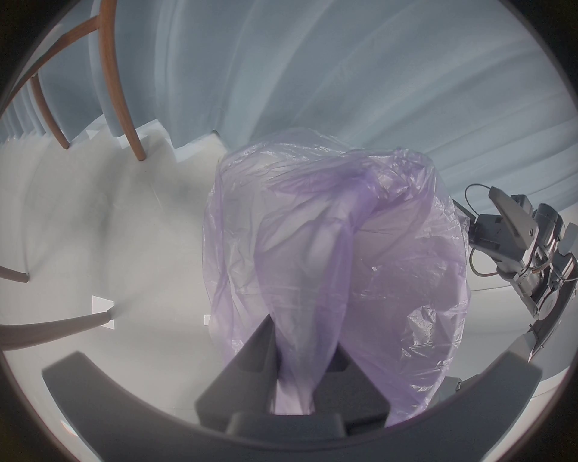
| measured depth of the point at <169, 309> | 11.6 in |
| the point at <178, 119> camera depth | 10.1 in |
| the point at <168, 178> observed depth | 13.8 in |
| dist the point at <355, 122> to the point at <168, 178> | 19.6 in |
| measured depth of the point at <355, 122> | 11.6 in |
